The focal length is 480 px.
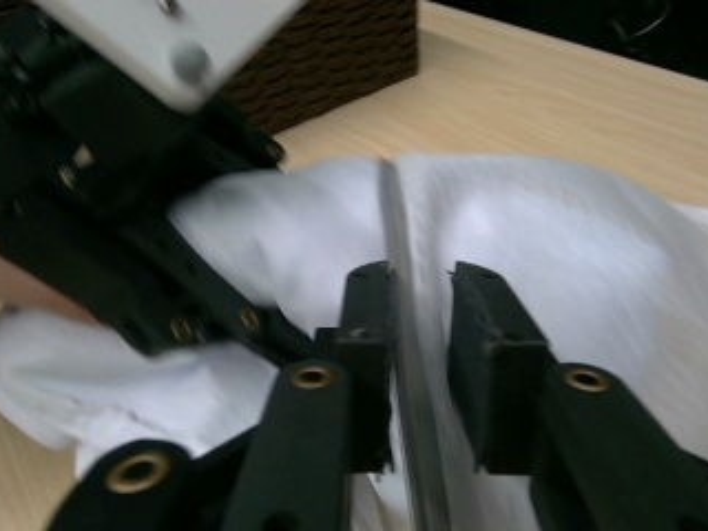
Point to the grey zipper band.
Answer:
(399,222)

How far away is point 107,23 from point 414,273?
0.079 m

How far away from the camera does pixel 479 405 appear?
0.254 ft

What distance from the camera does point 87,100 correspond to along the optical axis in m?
0.105

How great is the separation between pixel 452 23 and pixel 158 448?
54.3 cm

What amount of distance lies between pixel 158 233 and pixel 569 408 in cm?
11.8

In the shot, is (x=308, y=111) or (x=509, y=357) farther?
(x=308, y=111)

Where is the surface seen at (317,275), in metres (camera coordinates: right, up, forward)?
(-0.009, -0.003, 0.128)

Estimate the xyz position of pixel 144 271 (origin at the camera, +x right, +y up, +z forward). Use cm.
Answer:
(-6.1, -0.2, 14.2)

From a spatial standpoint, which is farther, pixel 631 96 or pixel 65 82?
pixel 631 96

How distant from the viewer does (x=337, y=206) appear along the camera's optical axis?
0.459 ft

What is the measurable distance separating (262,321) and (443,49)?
0.414 m

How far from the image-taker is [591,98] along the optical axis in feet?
1.220

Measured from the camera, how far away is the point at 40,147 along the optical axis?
0.388 feet

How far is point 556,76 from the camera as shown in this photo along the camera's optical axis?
40.2 cm

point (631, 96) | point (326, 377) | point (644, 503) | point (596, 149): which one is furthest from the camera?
point (631, 96)

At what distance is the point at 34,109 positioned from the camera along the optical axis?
116 millimetres

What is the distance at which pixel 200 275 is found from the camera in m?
0.143
